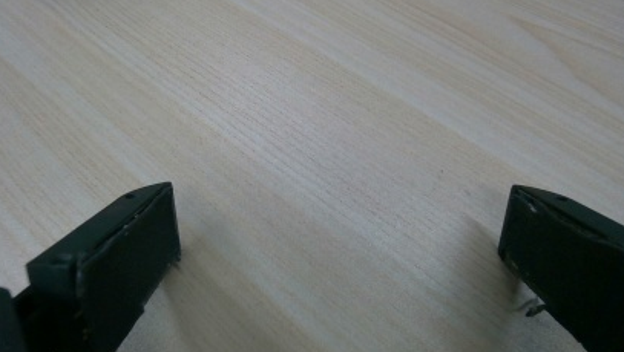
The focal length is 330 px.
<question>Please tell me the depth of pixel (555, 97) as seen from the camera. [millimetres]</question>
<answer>151 mm from the camera.</answer>
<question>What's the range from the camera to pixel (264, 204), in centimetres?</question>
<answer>Estimated at 12.9 cm.</answer>
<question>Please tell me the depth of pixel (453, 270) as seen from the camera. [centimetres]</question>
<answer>Around 11.9 cm.</answer>
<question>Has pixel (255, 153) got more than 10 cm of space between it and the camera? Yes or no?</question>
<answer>yes</answer>
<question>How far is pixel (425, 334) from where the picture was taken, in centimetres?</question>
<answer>Roughly 11.0 cm.</answer>
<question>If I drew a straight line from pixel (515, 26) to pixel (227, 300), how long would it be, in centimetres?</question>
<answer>It's about 18.8 cm.</answer>
